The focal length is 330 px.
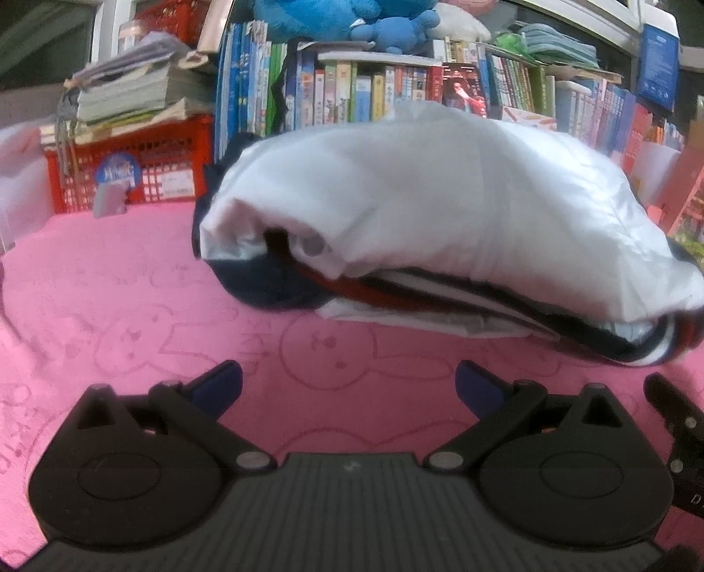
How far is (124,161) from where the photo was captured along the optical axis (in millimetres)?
418

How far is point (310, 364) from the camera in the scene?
18.1 centimetres

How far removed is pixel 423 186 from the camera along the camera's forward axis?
14.1 cm

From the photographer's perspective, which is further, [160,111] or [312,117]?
[312,117]

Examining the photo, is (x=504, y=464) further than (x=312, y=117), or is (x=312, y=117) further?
(x=312, y=117)

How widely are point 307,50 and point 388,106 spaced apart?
0.159 metres

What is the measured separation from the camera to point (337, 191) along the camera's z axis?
15.0cm

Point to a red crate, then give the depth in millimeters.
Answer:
(152,151), 418 millimeters

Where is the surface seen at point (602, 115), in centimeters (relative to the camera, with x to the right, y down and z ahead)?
(50.4, -34.1, 44.9)

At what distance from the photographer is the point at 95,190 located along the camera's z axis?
0.429m

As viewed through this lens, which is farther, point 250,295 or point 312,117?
point 312,117

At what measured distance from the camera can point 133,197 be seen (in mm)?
448

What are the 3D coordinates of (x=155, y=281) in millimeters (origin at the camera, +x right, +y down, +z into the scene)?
(-170, -3, 249)

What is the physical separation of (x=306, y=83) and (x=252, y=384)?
457 millimetres

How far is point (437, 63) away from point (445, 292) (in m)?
0.427

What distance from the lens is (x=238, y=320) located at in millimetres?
212

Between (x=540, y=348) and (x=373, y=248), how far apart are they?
0.139 m

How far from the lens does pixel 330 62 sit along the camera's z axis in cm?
42.9

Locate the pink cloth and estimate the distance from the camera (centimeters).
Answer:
(132, 308), 21.3 centimeters
